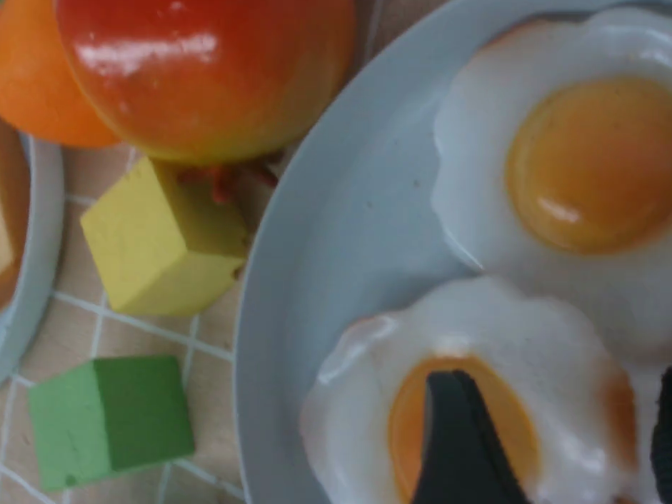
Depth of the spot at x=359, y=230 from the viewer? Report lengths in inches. 7 in.
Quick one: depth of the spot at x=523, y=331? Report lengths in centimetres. 15 cm.
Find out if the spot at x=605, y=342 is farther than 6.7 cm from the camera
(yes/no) Yes.
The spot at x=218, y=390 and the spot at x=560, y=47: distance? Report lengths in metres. 0.15 m.
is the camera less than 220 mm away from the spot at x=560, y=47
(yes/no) Yes.
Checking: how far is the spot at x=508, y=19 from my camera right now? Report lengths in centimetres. 16 cm.
